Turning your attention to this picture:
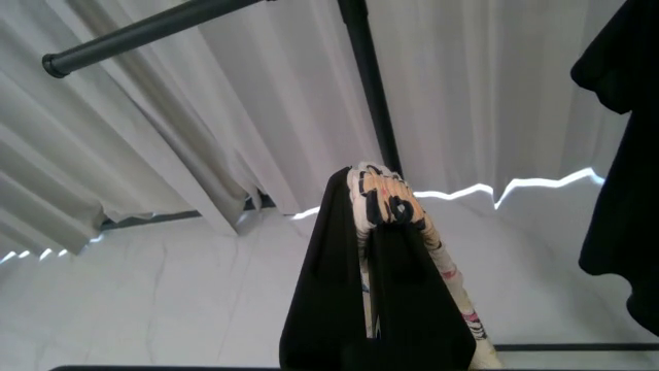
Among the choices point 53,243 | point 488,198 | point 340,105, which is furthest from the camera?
point 53,243

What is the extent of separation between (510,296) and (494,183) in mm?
441

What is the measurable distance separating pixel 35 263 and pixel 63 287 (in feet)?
1.457

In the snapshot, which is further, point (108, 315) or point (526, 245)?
point (108, 315)

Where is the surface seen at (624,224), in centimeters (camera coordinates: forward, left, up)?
(58.9, -53.1, -6.3)

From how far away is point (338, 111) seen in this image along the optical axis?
1.211 metres

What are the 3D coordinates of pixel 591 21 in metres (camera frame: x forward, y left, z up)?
(0.896, -0.720, 0.456)

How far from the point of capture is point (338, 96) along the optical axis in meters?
1.164

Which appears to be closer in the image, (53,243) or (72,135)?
(72,135)

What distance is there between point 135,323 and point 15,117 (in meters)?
1.065

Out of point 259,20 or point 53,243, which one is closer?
point 259,20

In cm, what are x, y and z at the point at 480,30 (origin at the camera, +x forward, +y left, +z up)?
(95.7, -44.4, 45.7)

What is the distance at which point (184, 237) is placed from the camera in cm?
180.8

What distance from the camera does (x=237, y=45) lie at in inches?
41.99

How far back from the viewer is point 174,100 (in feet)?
4.219

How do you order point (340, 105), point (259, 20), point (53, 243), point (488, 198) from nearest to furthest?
point (259, 20), point (340, 105), point (488, 198), point (53, 243)

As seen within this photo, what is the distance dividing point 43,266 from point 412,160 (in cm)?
227.9

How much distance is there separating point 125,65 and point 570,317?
5.457ft

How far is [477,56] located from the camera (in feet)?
3.331

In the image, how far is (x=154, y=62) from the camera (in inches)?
45.71

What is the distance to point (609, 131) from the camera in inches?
45.37

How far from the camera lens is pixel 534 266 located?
1.151 metres

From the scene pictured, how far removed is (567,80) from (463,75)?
1.022 feet
